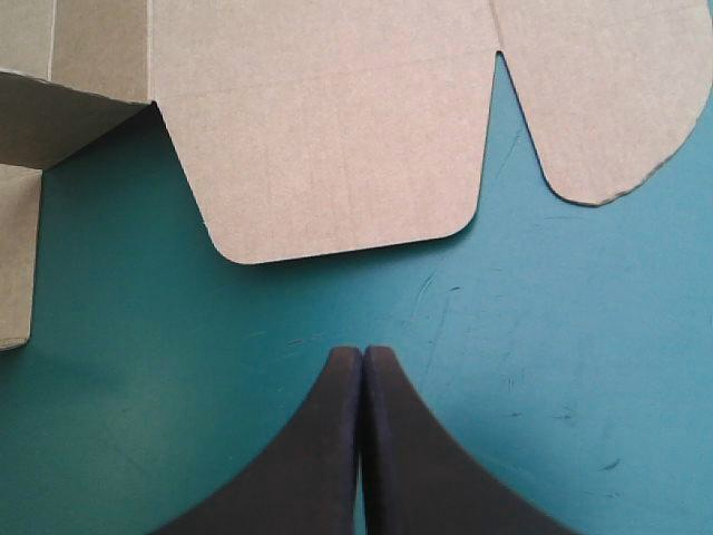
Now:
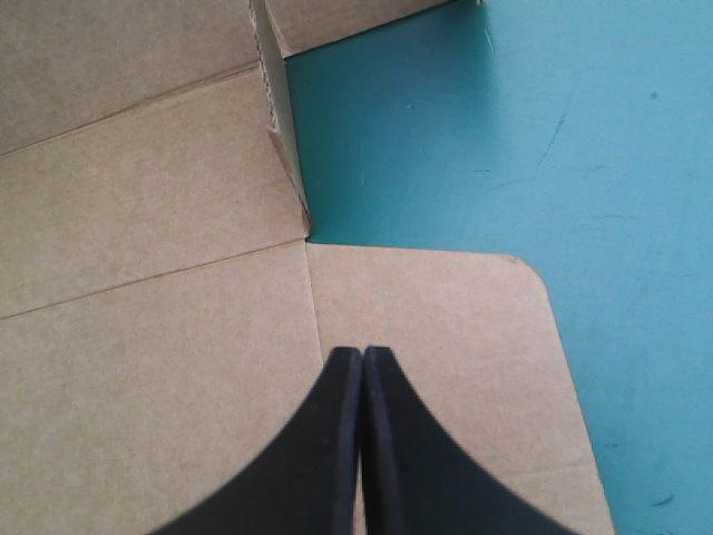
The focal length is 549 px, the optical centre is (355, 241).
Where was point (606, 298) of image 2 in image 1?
[558, 286]
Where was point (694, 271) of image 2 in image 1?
[634, 262]
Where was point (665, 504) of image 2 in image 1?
[612, 468]
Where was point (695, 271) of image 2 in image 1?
[635, 262]
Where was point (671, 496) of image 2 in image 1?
[616, 461]
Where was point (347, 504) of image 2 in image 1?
on the gripper
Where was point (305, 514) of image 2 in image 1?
on the gripper
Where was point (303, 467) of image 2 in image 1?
on the gripper
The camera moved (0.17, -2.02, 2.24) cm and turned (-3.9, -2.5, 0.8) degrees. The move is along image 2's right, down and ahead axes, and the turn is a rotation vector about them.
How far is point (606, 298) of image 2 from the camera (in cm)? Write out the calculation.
Same point in image 1: (558, 286)
Lens distortion: small
Without the rotation = (558, 286) rotated by (3.9, 2.5, -0.8) degrees = (585, 246)
Disparity in y = 246 - 298 = -52 px
Pixels from centre = 246 - 241 = 5 px
Depth = (focal length * move down - pixels from centre * move ahead) / disparity = (549 * (-2.02) - 5 * 2.24) / (-52) = (-1108.98 - 11.2) / (-52) = -1120.18 / (-52) = 21.5 cm
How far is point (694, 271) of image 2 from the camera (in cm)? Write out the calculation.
Same point in image 1: (634, 262)
Lens distortion: small
Without the rotation = (634, 262) rotated by (3.9, 2.5, -0.8) degrees = (665, 221)
Disparity in y = 221 - 271 = -50 px
Pixels from centre = 221 - 241 = -20 px
Depth = (focal length * move down - pixels from centre * move ahead) / disparity = (549 * (-2.02) - (-20) * 2.24) / (-50) = (-1108.98 - (-44.8)) / (-50) = -1064.18 / (-50) = 21.3 cm
